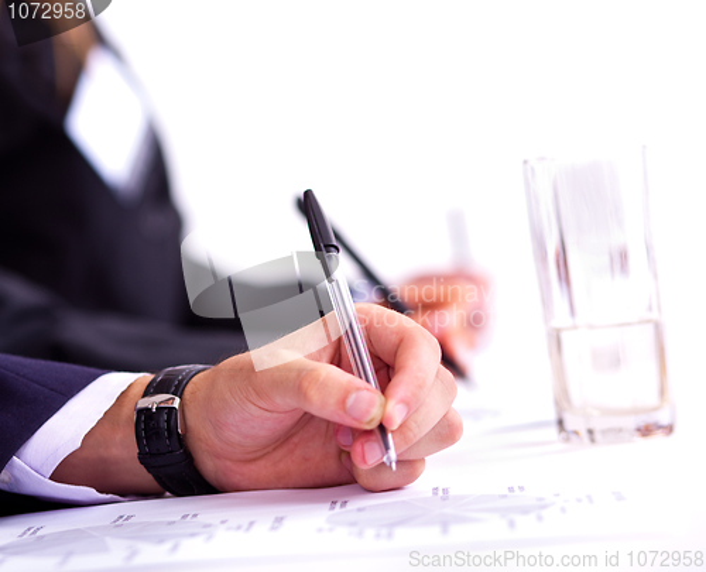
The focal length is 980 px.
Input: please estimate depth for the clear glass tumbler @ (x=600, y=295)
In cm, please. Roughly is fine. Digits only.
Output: 50
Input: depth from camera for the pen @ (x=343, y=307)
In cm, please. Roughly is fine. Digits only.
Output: 43
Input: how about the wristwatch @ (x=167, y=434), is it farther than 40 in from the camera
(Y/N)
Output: N.
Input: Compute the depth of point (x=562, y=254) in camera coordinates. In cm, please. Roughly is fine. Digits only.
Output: 50
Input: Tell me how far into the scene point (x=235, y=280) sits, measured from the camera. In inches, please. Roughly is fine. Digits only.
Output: 18
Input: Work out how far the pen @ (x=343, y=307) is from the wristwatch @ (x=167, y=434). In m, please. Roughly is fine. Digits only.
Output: 0.11
